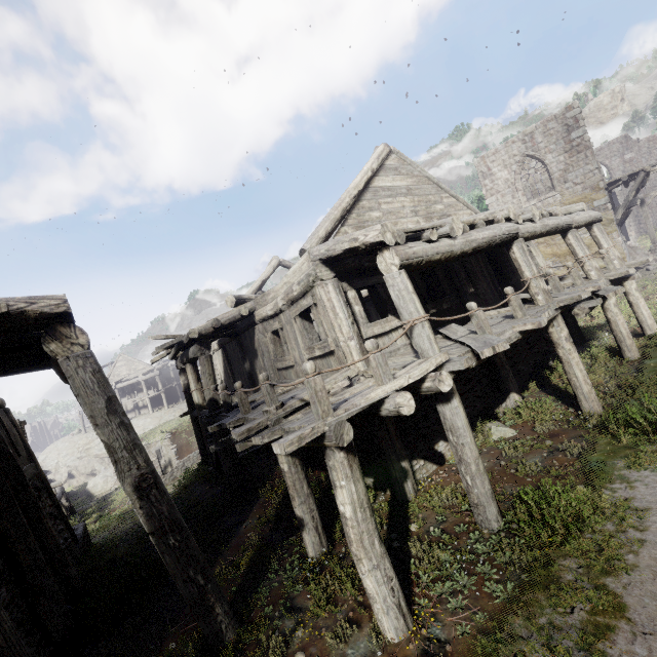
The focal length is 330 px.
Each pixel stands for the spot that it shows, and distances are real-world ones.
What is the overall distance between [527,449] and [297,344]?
6239mm

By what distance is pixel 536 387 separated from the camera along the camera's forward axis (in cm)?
1077

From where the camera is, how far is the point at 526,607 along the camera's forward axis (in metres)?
3.88

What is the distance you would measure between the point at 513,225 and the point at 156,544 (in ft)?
32.2

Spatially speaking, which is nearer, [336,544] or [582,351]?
[336,544]

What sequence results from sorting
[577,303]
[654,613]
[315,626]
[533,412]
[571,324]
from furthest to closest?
[571,324] → [577,303] → [533,412] → [315,626] → [654,613]

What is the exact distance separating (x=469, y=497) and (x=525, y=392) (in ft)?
21.0

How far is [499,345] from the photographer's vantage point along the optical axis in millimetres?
5473

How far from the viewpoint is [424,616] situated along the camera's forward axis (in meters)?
4.25

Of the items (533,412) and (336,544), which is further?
(533,412)

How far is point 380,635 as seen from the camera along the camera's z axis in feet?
13.4

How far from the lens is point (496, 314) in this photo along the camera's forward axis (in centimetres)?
928

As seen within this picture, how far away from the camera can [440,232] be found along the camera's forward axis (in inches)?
280

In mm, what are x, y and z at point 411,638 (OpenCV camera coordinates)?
(1017, 3809, 4043)

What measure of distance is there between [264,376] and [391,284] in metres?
3.00

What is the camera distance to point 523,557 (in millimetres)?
4668

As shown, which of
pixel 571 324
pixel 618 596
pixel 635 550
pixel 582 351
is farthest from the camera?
pixel 571 324

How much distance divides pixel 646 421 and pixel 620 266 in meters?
8.52

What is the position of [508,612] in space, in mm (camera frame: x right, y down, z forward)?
(2181, 3436, 3977)

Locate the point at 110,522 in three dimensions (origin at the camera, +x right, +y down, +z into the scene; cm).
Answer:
(-1140, 1012, 1717)

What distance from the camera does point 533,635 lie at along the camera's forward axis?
3.53 m

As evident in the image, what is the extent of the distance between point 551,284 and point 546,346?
4.02 meters

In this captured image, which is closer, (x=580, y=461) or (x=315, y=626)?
(x=315, y=626)
